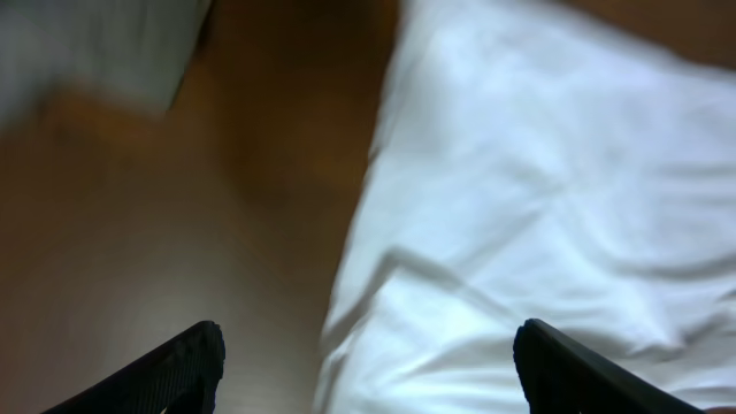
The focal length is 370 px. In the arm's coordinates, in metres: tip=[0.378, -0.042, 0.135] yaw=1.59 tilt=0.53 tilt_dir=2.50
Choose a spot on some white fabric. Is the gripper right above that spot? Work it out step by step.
White fabric: at (547, 208)
Going straight down, the gripper lands at: (289, 250)
Error right in the image ≈ 0.199 m
Error up in the image ≈ 0.025 m
Image right, in the arm's axes = (cos(yaw), sin(yaw)) = (cos(1.59), sin(1.59)) = (-0.019, 1.000)
Image up, in the arm's axes = (-sin(yaw), cos(yaw)) = (-1.000, -0.019)
Move = error right × image right + error up × image up = 0.199 × (-0.019, 1.000) + 0.025 × (-1.000, -0.019) = (-0.029, 0.199) m
Target = tip + move = (0.378, -0.042) + (-0.029, 0.199) = (0.349, 0.157) m
Distance to move = √((-0.029)² + 0.199²) = 0.201 m
Lined up (within 0.02 m)? 0.201 ≥ 0.02, so no
